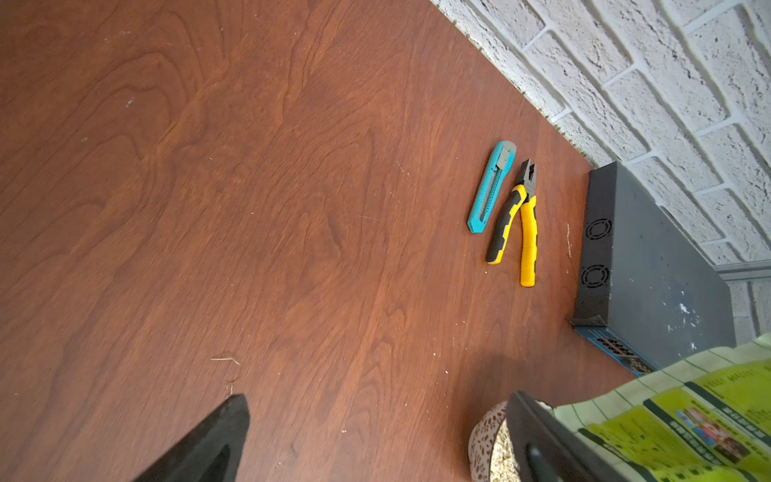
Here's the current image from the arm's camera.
(1) Estimate the straight-line distance from the gripper tips to the teal utility knife at column 502, row 158.
Solution: About 14.3 inches.
